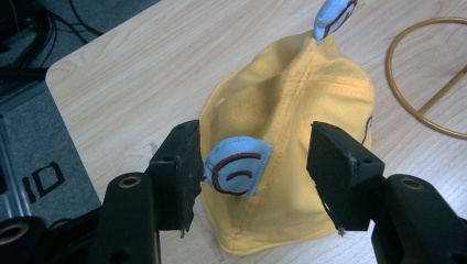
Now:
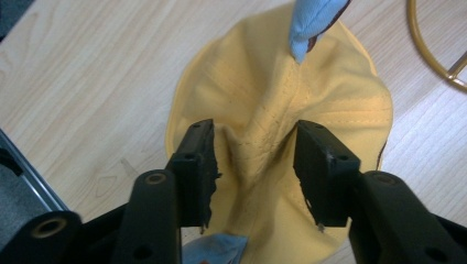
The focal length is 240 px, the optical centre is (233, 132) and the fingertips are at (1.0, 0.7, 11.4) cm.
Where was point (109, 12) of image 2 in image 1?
[172, 39]
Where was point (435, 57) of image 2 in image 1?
[407, 101]
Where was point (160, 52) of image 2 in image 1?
[204, 69]
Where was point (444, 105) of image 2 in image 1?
[416, 135]
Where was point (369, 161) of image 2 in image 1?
[358, 124]
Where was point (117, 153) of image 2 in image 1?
[149, 137]
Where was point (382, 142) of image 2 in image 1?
[369, 114]
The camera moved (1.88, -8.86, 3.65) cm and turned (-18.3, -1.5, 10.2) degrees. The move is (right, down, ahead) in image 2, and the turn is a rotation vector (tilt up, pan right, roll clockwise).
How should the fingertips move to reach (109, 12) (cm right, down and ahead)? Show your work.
In image 1: (172, 39)
Lens distortion: small
Without the rotation = (172, 39) rotated by (18.3, 1.5, -10.2) degrees = (141, -48)
Parallax in y = -48 - 12 = -60 px
Pixels from centre = -48 - 132 = -180 px
Depth = (focal length * move down - pixels from centre * move ahead) / parallax = (240 * (-8.86) - (-180) * 3.65) / (-60) = (-2126.4 - (-657)) / (-60) = -1469.4 / (-60) = 24.5 cm
Right of the camera ≈ -12.8 cm
Down from the camera ≈ -12.4 cm
Offset = (right, down, depth) - fingertips = (-12.8, -12.4, 24.5) - (1.0, 0.7, 11.4) = (-13.8, -13.1, 13.1) cm
Would the fingertips close on that exact spot? no
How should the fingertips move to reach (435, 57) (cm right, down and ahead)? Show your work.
In image 1: (407, 101)
Lens distortion: small
Without the rotation = (407, 101) rotated by (18.3, 1.5, -10.2) degrees = (423, -22)
Parallax in y = -22 - 57 = -79 px
Pixels from centre = -22 - 132 = -154 px
Depth = (focal length * move down - pixels from centre * move ahead) / parallax = (240 * (-8.86) - (-154) * 3.65) / (-79) = (-2126.4 - (-562.1)) / (-79) = -1564.3 / (-79) = 19.8 cm
Right of the camera ≈ 16.9 cm
Down from the camera ≈ -6.3 cm
Offset = (right, down, depth) - fingertips = (16.9, -6.3, 19.8) - (1.0, 0.7, 11.4) = (15.9, -7.0, 8.4) cm
Would the fingertips close on that exact spot? no
